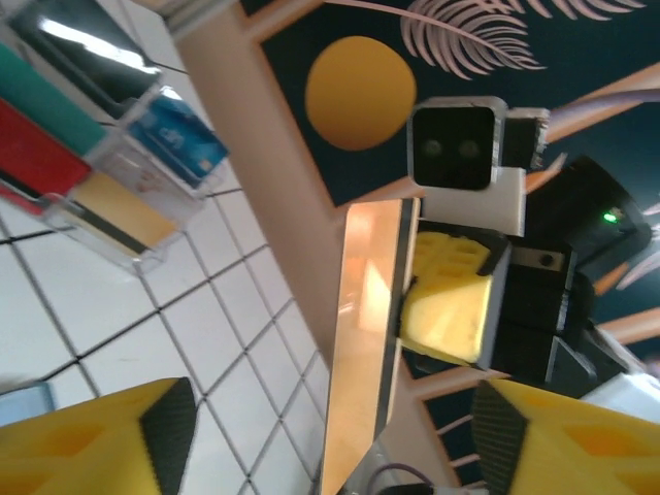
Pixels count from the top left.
(1) In 3D, how far are the fingertips from the teal cover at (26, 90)?
A) 16 centimetres
B) 31 centimetres
C) 22 centimetres
Solution: B)
